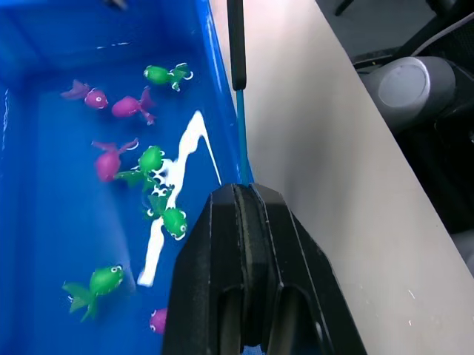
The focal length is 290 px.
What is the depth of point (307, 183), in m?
0.252
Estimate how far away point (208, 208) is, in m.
0.072
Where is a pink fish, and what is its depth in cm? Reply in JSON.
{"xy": [94, 97], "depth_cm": 23.9}
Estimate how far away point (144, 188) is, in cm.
21.8
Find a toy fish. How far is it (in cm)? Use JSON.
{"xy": [106, 279], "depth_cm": 18.9}
